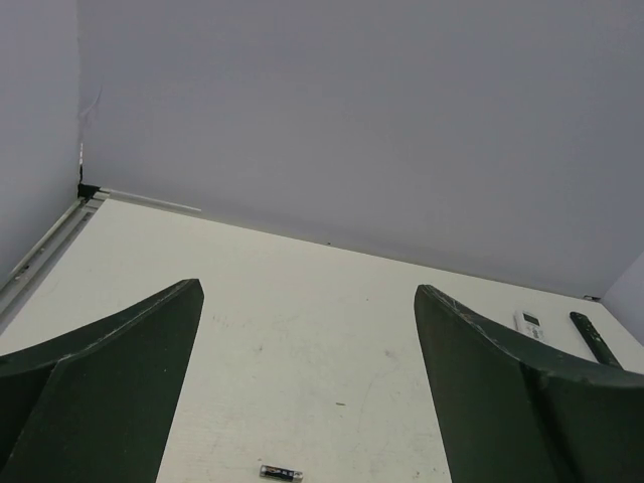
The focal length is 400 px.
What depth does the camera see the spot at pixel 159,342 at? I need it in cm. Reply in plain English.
Depth: 11.4 cm.
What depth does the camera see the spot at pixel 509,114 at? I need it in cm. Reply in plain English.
Depth: 67.5 cm.
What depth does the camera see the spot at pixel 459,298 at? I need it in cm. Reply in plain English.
Depth: 77.0 cm.
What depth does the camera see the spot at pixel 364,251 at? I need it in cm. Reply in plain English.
Depth: 83.8 cm.
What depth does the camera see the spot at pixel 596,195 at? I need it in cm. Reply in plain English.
Depth: 78.9 cm.
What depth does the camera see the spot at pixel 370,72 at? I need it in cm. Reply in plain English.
Depth: 62.2 cm.
